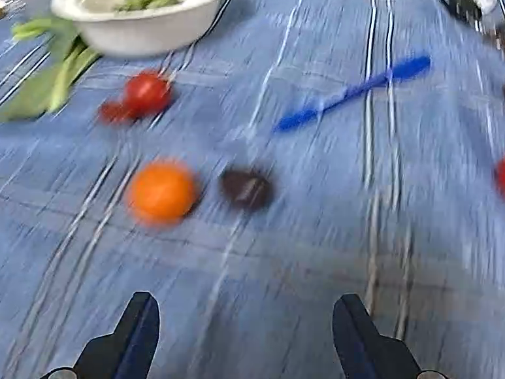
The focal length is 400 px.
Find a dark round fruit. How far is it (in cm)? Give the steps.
Pixel: (245, 189)
Endpoints: (219, 189), (275, 189)
Size in pixels = 275 - 219 = 56 px
Actual size ≈ 2.7 cm
Depth = focal length * actual size / size in pixels = 400 * 2.7 / 56 = 19.3 cm
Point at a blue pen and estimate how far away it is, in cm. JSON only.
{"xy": [355, 93], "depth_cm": 24.6}
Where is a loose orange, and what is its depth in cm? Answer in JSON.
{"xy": [162, 194], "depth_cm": 19.0}
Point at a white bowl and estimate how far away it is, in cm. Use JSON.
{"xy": [146, 21], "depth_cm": 25.5}
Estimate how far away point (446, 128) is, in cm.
22.1
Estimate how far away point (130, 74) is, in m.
0.29
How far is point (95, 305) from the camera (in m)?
0.18
